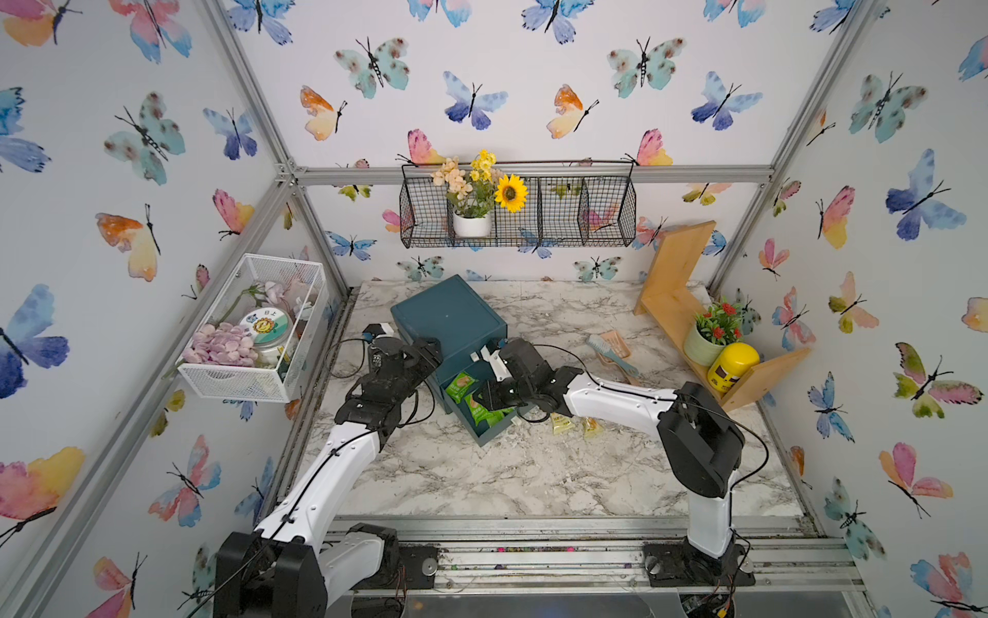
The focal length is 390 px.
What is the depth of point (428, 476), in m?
0.868
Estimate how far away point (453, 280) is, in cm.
93.4
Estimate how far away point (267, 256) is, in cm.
75.1
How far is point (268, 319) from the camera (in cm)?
67.6
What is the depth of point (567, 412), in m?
0.661
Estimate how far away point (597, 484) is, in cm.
85.6
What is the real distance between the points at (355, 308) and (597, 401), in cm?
85.3
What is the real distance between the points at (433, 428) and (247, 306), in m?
0.470
